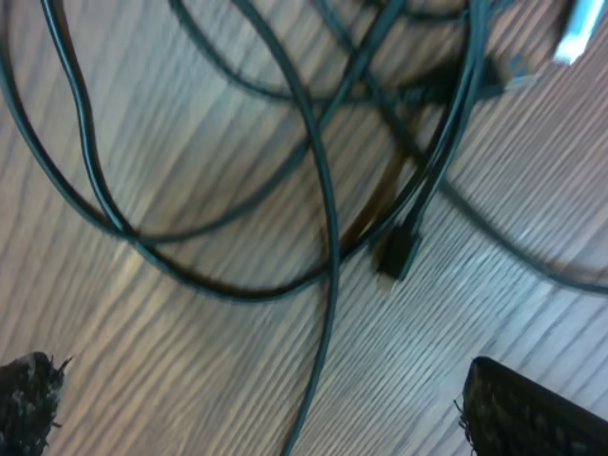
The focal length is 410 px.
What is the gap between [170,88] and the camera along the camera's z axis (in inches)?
6.24

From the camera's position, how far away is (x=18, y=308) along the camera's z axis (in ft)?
0.599

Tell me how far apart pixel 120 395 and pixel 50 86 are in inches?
5.82

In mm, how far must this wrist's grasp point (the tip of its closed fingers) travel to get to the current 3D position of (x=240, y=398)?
119

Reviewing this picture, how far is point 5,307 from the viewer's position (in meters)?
0.182

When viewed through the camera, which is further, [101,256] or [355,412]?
[355,412]

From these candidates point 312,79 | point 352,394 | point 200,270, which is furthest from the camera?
point 352,394

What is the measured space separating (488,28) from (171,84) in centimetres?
12.2

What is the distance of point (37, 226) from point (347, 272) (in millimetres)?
139

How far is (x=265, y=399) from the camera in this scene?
0.200 meters

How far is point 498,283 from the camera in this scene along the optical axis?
0.187 meters

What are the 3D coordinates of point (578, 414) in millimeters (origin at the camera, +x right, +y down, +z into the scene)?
(45, 31, 72)

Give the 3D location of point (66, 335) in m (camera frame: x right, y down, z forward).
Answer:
(-0.114, 0.052, 0.187)

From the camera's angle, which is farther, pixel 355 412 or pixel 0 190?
pixel 355 412

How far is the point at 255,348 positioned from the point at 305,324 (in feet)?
0.088

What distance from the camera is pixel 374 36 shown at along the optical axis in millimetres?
155

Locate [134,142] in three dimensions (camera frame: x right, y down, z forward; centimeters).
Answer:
(-7.0, -3.5, 16.4)

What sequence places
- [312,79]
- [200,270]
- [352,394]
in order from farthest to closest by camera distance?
[352,394], [200,270], [312,79]

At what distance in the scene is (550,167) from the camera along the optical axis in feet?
0.567

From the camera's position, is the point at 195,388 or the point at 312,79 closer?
the point at 312,79

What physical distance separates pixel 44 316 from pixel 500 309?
0.210 meters

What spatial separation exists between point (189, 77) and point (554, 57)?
13.9 centimetres

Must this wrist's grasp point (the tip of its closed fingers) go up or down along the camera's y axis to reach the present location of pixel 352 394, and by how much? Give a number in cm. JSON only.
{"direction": "down", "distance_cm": 4.6}

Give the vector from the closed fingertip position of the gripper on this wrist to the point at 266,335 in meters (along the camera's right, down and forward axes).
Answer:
(-0.009, 0.015, 0.096)

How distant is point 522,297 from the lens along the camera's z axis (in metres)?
0.189

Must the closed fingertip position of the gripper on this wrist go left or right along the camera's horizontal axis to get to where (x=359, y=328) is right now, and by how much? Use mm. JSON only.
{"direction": "right", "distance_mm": 33}

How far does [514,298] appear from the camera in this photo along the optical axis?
18.9 centimetres
